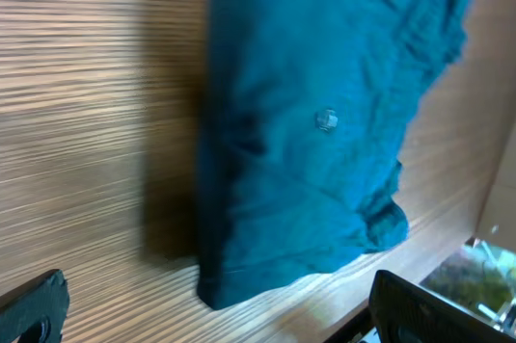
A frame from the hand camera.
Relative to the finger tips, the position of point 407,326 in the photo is lower.
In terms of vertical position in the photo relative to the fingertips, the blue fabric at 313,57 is further up.
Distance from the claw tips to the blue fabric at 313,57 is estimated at 14 cm.
